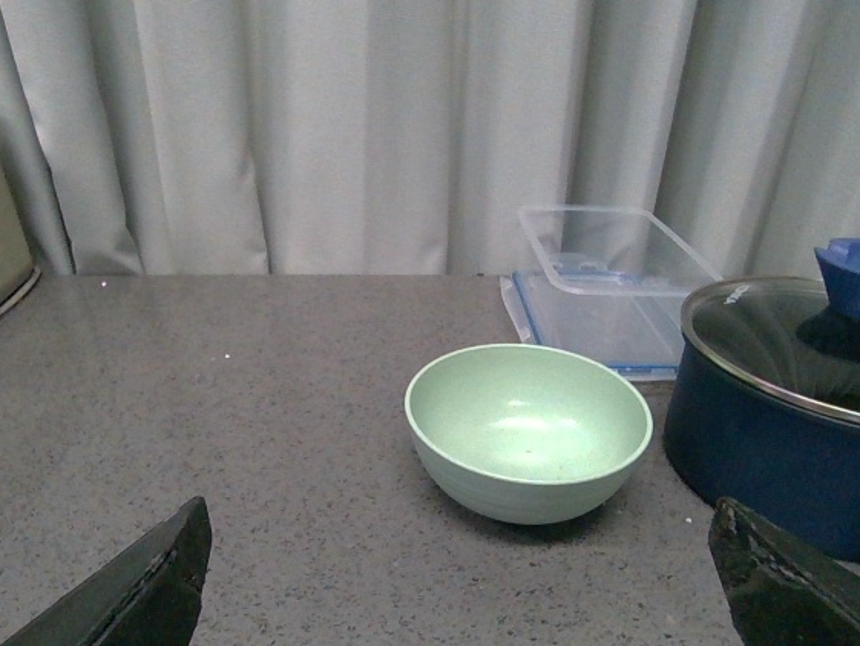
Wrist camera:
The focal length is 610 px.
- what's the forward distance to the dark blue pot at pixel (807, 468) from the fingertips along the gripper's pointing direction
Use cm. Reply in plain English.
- In the pointing direction, the distance still to close between the jaws and the dark blue pot at pixel (807, 468) is 17 centimeters.
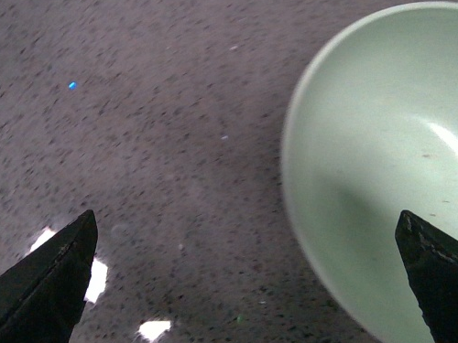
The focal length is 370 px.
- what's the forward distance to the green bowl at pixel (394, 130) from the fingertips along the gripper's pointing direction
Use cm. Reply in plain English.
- In the pointing direction, the distance still to close between the jaws and the green bowl at pixel (394, 130) is 8 centimeters.
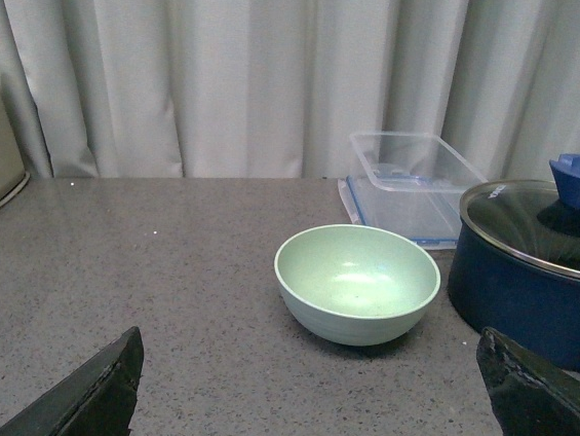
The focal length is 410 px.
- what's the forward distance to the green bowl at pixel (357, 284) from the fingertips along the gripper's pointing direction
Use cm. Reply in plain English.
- In the pointing direction, the distance still to close between the jaws and the green bowl at pixel (357, 284) is 25 centimeters.
